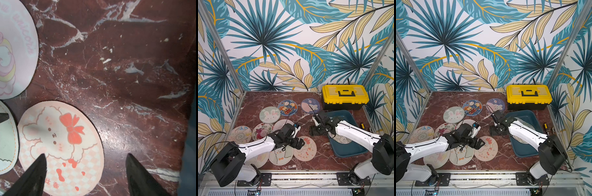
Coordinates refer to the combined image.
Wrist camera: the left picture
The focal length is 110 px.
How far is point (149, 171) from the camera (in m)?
0.169
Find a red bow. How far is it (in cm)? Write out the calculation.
Position in the image: (74, 134)
Opposite edges: (67, 113), (79, 143)
Size in the image = sqrt((79 - 67)^2 + (143 - 113)^2) = 32 px
Real size: about 5.4 cm
Distance = focal length * real size / size in the image = 110 * 5.4 / 32 = 18.6 cm
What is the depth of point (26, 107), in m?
0.211
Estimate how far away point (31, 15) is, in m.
0.183
